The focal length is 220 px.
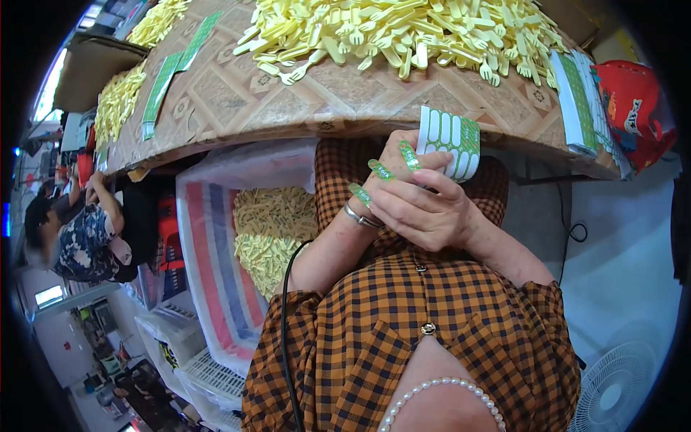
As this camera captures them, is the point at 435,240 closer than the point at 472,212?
Yes

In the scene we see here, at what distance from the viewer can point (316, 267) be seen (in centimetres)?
29.6

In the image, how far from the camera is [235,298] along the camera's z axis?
0.964m

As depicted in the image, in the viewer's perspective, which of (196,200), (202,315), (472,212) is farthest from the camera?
(196,200)

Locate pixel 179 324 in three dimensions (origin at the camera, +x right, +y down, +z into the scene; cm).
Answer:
(-115.0, 64.6, 108.2)

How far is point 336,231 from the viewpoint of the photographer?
11.30 inches

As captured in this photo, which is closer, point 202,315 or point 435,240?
point 435,240

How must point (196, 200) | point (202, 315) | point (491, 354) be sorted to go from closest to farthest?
point (491, 354)
point (202, 315)
point (196, 200)

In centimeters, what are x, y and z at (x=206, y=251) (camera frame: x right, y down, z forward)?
(-62.0, 9.5, 82.1)

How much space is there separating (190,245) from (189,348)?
928mm

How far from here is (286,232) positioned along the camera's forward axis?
102.4 centimetres

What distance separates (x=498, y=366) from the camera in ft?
0.470

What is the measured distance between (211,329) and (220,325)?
61 mm

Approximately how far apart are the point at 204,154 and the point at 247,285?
83.4cm

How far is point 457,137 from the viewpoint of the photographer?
0.247m

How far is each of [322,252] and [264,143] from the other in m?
0.513

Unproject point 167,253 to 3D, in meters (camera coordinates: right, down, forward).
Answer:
(-1.287, 0.170, 1.187)

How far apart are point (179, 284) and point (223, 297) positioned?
30.94 inches

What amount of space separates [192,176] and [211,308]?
1.784 feet

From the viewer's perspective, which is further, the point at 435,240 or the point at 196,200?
the point at 196,200

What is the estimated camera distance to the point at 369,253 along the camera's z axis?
400mm

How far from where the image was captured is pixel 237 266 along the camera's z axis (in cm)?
103.3

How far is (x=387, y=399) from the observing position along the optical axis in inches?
5.59
